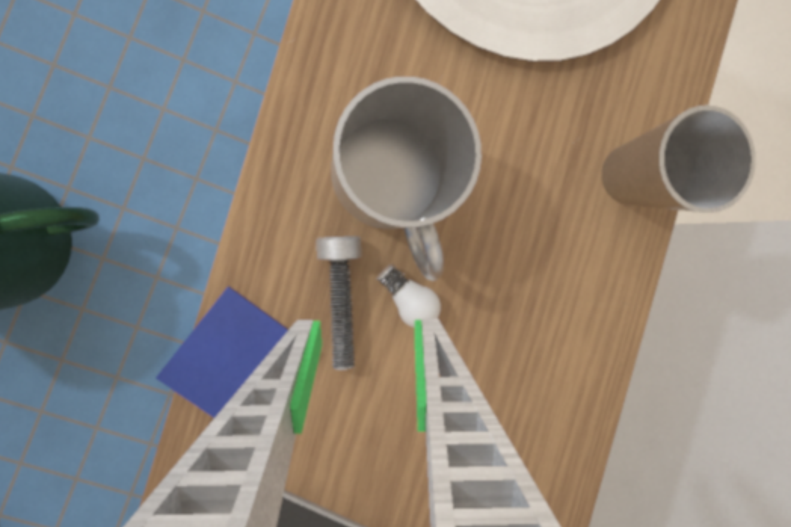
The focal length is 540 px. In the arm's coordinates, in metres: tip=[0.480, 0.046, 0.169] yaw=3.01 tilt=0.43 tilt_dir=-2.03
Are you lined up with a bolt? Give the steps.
Bolt: at (340, 295)
Where the gripper would land: (341, 272)
Gap right in the picture ≈ -0.001 m
Gap up in the picture ≈ -0.015 m
Picture right, in the arm's axes = (cos(yaw), sin(yaw)) = (cos(3.01), sin(3.01)) = (-0.991, 0.131)
Picture up, in the arm's axes = (-sin(yaw), cos(yaw)) = (-0.131, -0.991)
Move = gap right * picture right + gap up * picture up = -0.001 * (-0.991, 0.131) + (-0.015) * (-0.131, -0.991) = (0.003, 0.015) m
Goal = tip + move = (0.480, 0.046) + (0.003, 0.015) = (0.483, 0.061) m
Distance to move = sqrt(0.003^2 + 0.015^2) = 0.015 m
Lined up (within 0.02 m)? 0.015 < 0.02, so yes
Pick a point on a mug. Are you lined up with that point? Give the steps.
Mug: at (406, 162)
Where the gripper would land: (341, 272)
Gap right in the picture ≈ 0.049 m
Gap up in the picture ≈ 0.077 m
Picture right, in the arm's axes = (cos(yaw), sin(yaw)) = (cos(3.01), sin(3.01)) = (-0.991, 0.131)
Picture up, in the arm's axes = (-sin(yaw), cos(yaw)) = (-0.131, -0.991)
Move = gap right * picture right + gap up * picture up = 0.049 * (-0.991, 0.131) + 0.077 * (-0.131, -0.991) = (-0.059, -0.070) m
Goal = tip + move = (0.480, 0.046) + (-0.059, -0.070) = (0.421, -0.024) m
Distance to move = sqrt((-0.059)^2 + (-0.070)^2) = 0.092 m
Lined up (within 0.02 m)? 0.092 >= 0.02, so no
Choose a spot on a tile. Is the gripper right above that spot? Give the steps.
Tile: at (222, 352)
Where the gripper would land: (341, 272)
Gap right in the picture ≈ -0.081 m
Gap up in the picture ≈ -0.054 m
Picture right, in the arm's axes = (cos(yaw), sin(yaw)) = (cos(3.01), sin(3.01)) = (-0.991, 0.131)
Picture up, in the arm's axes = (-sin(yaw), cos(yaw)) = (-0.131, -0.991)
Move = gap right * picture right + gap up * picture up = -0.081 * (-0.991, 0.131) + (-0.054) * (-0.131, -0.991) = (0.087, 0.043) m
Goal = tip + move = (0.480, 0.046) + (0.087, 0.043) = (0.567, 0.089) m
Distance to move = sqrt(0.087^2 + 0.043^2) = 0.097 m
Lined up (within 0.02 m)? 0.097 >= 0.02, so no
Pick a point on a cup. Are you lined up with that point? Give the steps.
Cup: at (692, 163)
Where the gripper would land: (341, 272)
Gap right in the picture ≈ 0.250 m
Gap up in the picture ≈ 0.072 m
Picture right, in the arm's axes = (cos(yaw), sin(yaw)) = (cos(3.01), sin(3.01)) = (-0.991, 0.131)
Picture up, in the arm's axes = (-sin(yaw), cos(yaw)) = (-0.131, -0.991)
Move = gap right * picture right + gap up * picture up = 0.250 * (-0.991, 0.131) + 0.072 * (-0.131, -0.991) = (-0.257, -0.039) m
Goal = tip + move = (0.480, 0.046) + (-0.257, -0.039) = (0.223, 0.007) m
Distance to move = sqrt((-0.257)^2 + (-0.039)^2) = 0.260 m
Lined up (within 0.02 m)? 0.260 >= 0.02, so no
